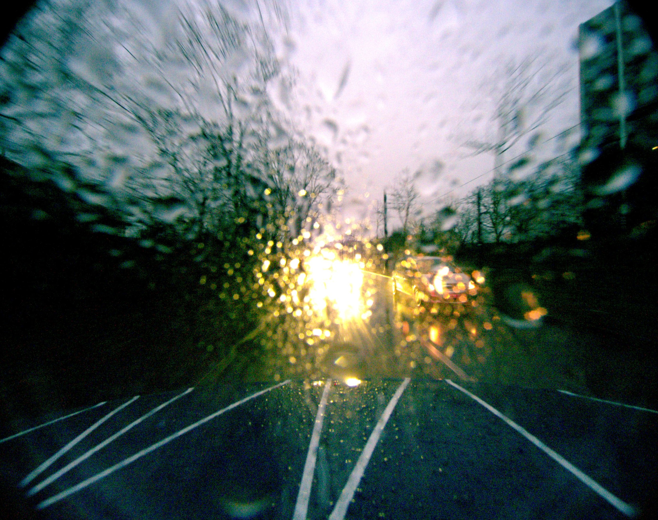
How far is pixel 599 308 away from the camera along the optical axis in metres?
6.46

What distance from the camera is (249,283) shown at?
10.4 meters

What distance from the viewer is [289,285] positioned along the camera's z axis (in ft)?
43.7

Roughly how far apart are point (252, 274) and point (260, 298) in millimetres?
3714

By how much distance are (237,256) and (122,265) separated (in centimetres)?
840

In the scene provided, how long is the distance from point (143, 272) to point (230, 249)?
31.4 feet

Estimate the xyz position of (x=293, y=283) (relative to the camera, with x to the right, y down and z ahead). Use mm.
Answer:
(-2328, 1336, 14564)

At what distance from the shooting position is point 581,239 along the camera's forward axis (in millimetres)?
27776

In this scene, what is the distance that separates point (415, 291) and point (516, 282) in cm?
983

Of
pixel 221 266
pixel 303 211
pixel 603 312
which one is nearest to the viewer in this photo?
pixel 603 312

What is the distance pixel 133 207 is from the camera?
775 centimetres

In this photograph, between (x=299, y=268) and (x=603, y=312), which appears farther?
(x=299, y=268)

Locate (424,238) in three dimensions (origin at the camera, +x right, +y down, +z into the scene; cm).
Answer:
(2511, -653, 6153)

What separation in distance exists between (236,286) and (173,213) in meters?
3.91

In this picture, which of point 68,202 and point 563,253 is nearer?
point 68,202

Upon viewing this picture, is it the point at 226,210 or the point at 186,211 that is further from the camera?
the point at 226,210

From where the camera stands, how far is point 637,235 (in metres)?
22.8

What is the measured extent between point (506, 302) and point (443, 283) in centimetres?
206

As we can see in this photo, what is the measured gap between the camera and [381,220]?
27609mm

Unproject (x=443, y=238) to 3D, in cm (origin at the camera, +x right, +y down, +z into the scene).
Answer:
(2465, -534, 5040)

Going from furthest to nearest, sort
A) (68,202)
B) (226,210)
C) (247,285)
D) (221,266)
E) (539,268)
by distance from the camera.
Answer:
(539,268)
(226,210)
(221,266)
(247,285)
(68,202)

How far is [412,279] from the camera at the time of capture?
26.1 feet

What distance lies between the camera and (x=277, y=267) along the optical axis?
772 inches
